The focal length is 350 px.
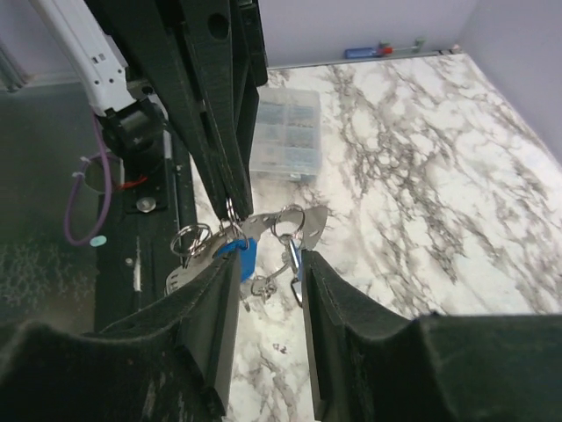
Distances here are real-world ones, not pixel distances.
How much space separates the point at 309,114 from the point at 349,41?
0.991ft

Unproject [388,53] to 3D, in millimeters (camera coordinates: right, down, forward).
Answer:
(262, -400, 853)

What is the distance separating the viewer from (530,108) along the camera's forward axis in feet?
2.414

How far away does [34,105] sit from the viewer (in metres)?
0.679

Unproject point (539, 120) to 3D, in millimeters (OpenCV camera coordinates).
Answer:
(542, -198, 720)

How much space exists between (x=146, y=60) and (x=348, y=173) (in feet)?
1.741

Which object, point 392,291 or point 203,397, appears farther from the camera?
point 392,291

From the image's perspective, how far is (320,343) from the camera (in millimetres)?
88

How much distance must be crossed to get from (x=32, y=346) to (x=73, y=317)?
53.3cm

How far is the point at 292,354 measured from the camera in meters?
0.469

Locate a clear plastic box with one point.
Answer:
[285, 132]

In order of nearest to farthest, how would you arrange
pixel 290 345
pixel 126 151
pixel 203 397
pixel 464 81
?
pixel 203 397
pixel 290 345
pixel 126 151
pixel 464 81

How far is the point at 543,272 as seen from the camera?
55.5 centimetres

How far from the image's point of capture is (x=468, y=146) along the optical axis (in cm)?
69.1

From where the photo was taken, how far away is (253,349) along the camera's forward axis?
1.541 feet

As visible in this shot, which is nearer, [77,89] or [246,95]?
[246,95]

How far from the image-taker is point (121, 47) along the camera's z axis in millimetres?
161

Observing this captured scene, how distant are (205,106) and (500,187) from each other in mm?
664
